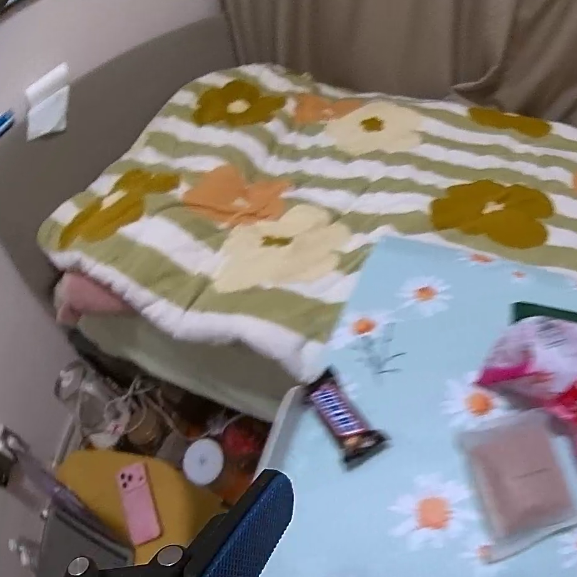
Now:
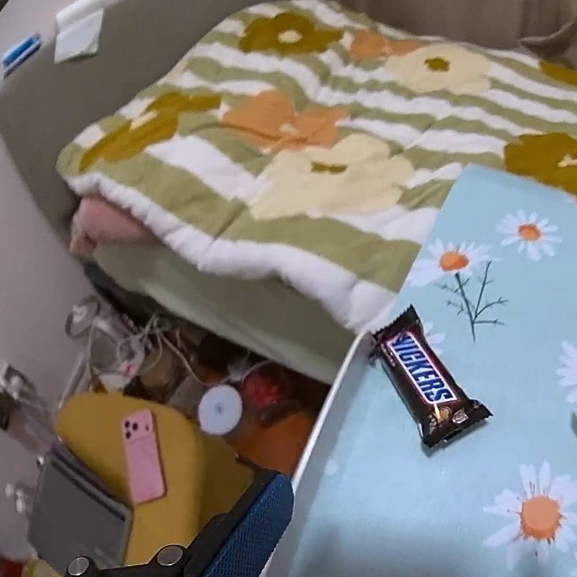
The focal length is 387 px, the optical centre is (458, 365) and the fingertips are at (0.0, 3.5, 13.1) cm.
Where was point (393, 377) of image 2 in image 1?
[320, 418]
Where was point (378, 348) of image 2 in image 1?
[308, 398]
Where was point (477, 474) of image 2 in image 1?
[383, 483]
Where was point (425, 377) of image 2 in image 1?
[340, 416]
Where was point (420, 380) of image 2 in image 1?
[337, 418]
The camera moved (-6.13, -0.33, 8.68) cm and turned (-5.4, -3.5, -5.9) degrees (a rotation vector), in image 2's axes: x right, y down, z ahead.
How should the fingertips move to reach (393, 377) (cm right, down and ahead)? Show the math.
Match in image 1: (320, 418)
Lens distortion: too large to triangulate
Depth by eye ~ 23.1 cm
Right of the camera = (x - centre x) * depth / focal length = (393 - 458) * 23.1 / 387 = -3.9 cm
Down from the camera = (y - centre y) * depth / focal length = (377 - 365) * 23.1 / 387 = 0.7 cm
Offset = (right, down, depth) - fingertips = (-3.9, 0.7, 23.1) - (0.0, 3.5, 13.1) = (-3.9, -2.8, 10.0) cm
If I closed now, would that point be between the fingertips? no
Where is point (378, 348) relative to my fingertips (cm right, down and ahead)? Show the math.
Match in image 1: (308, 398)
Lens distortion: too large to triangulate
Depth by eye ~ 23.2 cm
Right of the camera = (x - centre x) * depth / focal length = (378 - 458) * 23.2 / 387 = -4.8 cm
Down from the camera = (y - centre y) * depth / focal length = (348 - 365) * 23.2 / 387 = -1.0 cm
Offset = (right, down, depth) - fingertips = (-4.8, -1.0, 23.2) - (0.0, 3.5, 13.1) = (-4.8, -4.5, 10.1) cm
If I closed now, would that point be between the fingertips? no
